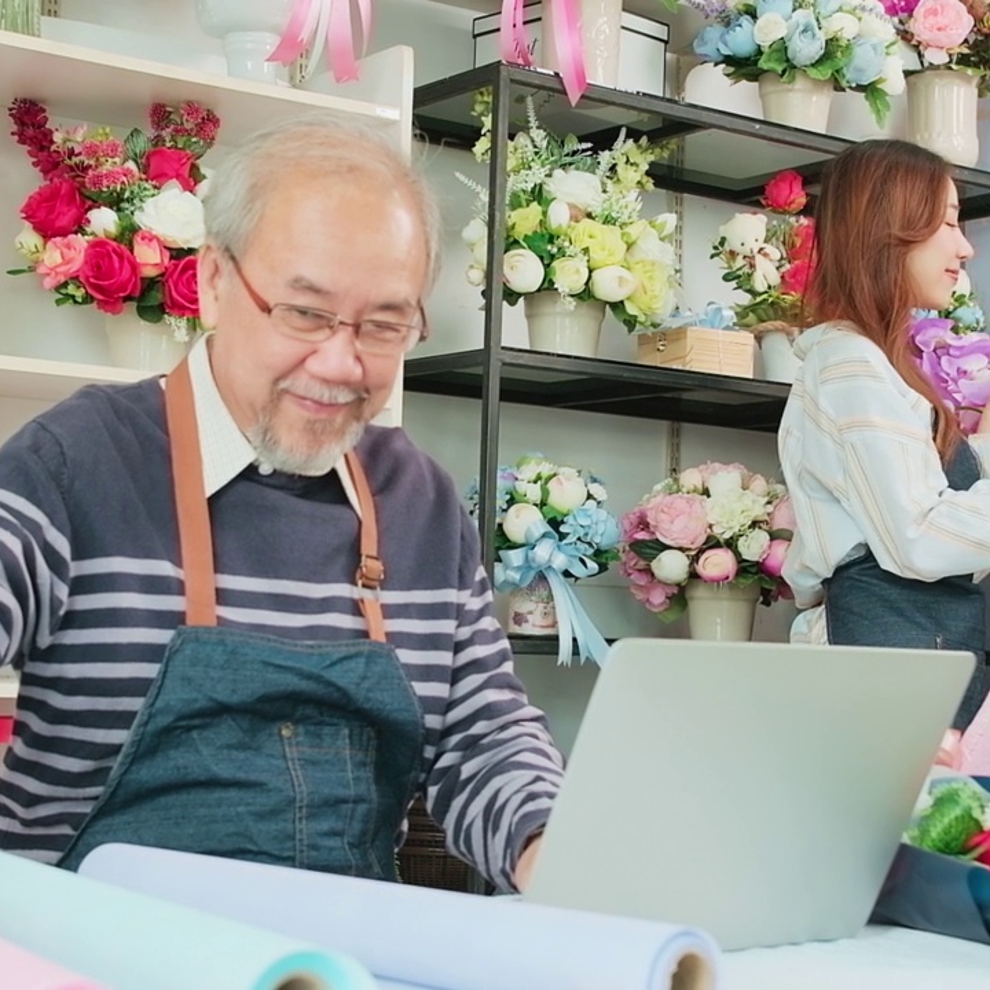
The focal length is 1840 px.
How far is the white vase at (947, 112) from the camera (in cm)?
361.1
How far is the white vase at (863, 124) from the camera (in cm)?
376.2
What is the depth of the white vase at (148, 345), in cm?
264.3
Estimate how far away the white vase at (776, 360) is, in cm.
332.4
